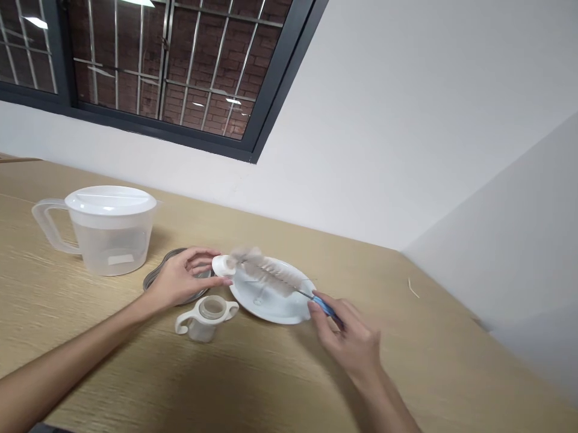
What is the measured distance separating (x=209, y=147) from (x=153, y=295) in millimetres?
739

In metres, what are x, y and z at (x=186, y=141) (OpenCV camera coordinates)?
(-0.412, -0.412, 0.688)

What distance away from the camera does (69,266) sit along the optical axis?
0.282m

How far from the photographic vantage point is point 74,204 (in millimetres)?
214

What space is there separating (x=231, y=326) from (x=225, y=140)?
31.22 inches

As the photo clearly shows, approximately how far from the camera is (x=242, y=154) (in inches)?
29.44

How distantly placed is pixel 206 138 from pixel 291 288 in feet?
2.527

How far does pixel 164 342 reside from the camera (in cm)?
25.4

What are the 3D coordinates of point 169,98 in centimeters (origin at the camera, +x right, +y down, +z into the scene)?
(-92.6, -125.9, 128.7)

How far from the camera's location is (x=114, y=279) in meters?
0.300

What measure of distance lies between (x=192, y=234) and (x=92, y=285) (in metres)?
0.281

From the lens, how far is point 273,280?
0.306 metres

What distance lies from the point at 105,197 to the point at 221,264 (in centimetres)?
24.6

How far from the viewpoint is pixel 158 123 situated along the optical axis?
2.077ft

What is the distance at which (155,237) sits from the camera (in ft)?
1.475

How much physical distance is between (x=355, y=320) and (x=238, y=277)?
0.753 feet

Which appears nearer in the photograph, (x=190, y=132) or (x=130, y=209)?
(x=130, y=209)

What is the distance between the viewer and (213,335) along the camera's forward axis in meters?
0.290

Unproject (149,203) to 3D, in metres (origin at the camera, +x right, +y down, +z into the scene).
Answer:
(-0.247, -0.031, 0.285)
